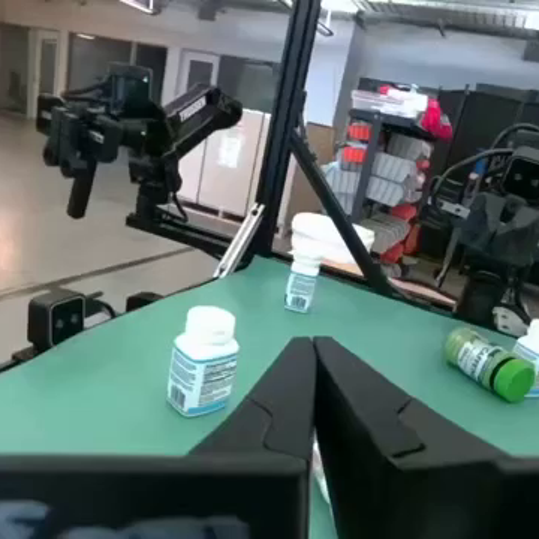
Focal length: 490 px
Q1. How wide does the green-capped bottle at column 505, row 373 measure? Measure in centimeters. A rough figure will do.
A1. 5 centimeters.

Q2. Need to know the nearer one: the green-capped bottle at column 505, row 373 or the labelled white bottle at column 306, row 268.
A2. The green-capped bottle.

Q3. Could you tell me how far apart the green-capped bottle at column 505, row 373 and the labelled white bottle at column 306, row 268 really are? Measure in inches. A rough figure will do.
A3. 11 inches.

